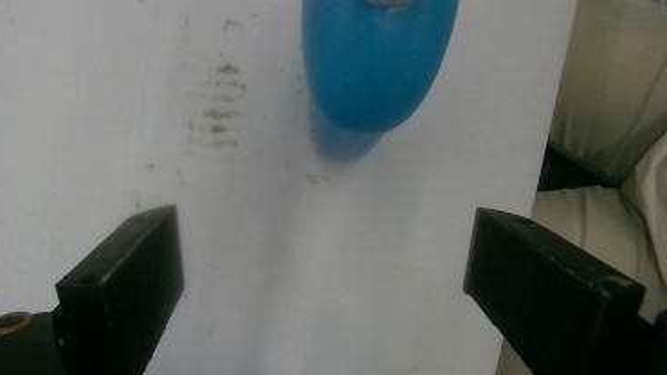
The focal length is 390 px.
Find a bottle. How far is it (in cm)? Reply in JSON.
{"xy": [377, 62], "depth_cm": 12.8}
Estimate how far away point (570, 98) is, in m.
0.414
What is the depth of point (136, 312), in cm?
8.0
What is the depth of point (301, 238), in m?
0.298
